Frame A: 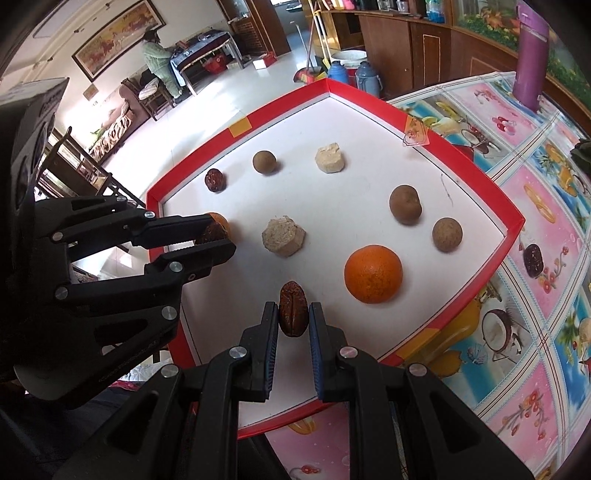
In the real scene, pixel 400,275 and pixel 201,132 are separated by 2293 mm, point to point.
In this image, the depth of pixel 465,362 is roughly 107 mm.
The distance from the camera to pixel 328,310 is 141 mm.
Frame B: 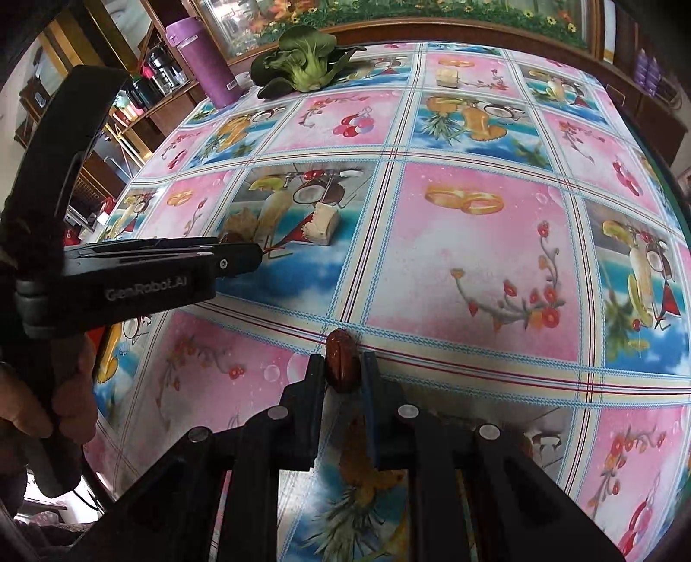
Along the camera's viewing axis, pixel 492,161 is 163 mm out.
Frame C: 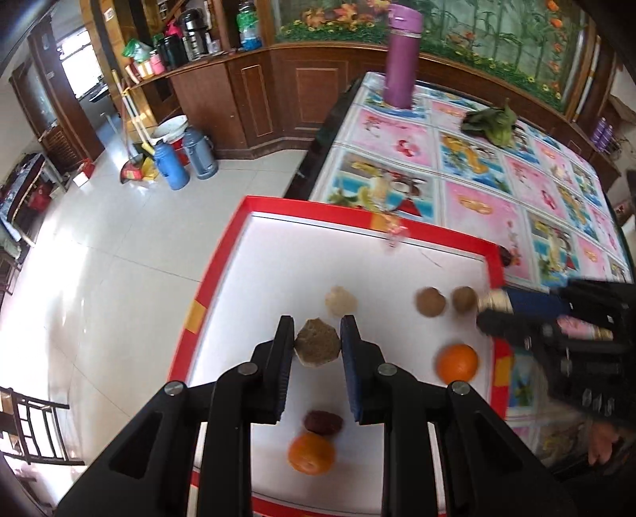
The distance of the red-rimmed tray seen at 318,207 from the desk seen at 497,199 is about 268 mm.
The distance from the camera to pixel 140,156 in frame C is 1547 mm.
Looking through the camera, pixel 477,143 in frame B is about 175 mm away.
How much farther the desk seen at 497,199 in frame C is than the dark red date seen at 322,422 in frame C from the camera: 132 mm.
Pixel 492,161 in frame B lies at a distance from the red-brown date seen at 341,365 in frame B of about 182 mm.
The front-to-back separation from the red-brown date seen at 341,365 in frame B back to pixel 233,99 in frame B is 256 mm.
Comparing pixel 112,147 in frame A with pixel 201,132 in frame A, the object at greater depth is pixel 112,147 in frame A.
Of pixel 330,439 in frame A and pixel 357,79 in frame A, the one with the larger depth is pixel 357,79 in frame A.
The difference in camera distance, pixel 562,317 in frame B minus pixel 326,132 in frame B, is -118 mm.
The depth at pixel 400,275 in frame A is 116 mm.
